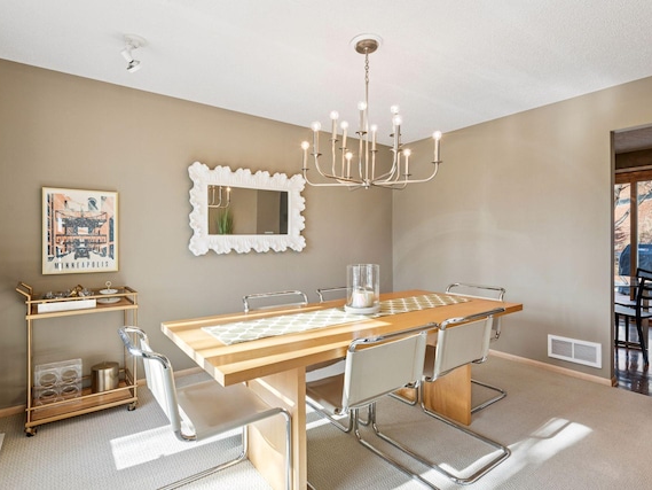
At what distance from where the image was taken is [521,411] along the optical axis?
2.60 metres

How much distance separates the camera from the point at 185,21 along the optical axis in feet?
6.87

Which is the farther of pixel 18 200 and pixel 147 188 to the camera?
pixel 147 188

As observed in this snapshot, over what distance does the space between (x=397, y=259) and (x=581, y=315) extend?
2.11m

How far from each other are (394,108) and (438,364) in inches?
56.6

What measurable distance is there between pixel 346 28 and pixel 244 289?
7.92 ft

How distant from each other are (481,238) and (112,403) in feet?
12.0

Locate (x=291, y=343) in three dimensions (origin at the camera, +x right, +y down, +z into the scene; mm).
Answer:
(-159, 454, 1687)

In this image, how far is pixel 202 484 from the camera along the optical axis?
1.86 meters

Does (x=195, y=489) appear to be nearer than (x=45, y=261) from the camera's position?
Yes

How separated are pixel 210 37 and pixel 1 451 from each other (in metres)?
2.71

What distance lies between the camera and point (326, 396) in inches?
73.3

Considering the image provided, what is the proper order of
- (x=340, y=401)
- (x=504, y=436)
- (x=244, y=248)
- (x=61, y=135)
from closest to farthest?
(x=340, y=401)
(x=504, y=436)
(x=61, y=135)
(x=244, y=248)

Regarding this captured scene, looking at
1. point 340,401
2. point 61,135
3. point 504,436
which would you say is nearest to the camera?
point 340,401

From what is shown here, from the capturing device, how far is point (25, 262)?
8.43 ft

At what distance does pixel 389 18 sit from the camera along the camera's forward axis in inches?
81.0

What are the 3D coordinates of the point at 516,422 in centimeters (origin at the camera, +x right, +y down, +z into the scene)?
(126, 118, 243)

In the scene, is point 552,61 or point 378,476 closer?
point 378,476

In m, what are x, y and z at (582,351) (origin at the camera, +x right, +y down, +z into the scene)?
(2.26, 0.94, 3.23)

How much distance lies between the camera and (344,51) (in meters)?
2.41

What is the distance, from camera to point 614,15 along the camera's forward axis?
2047 mm

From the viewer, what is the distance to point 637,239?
5.29 metres

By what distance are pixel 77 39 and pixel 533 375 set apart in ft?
14.1
